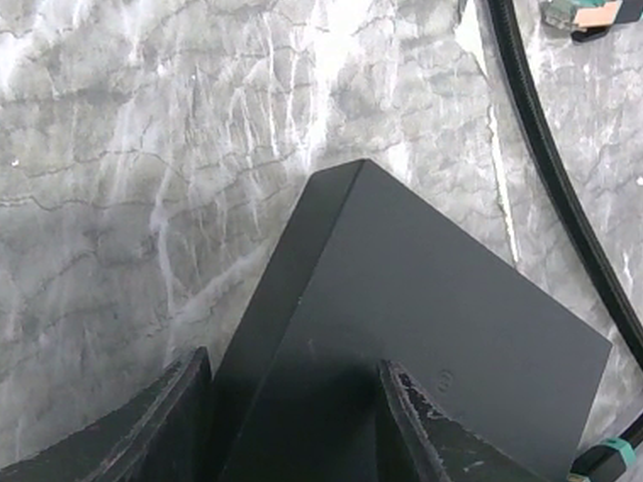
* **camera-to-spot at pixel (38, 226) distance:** 13.9 cm
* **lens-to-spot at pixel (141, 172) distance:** 15.1 cm
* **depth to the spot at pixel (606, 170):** 23.2 cm
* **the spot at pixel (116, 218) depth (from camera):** 14.7 cm
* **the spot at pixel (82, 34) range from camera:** 14.6 cm
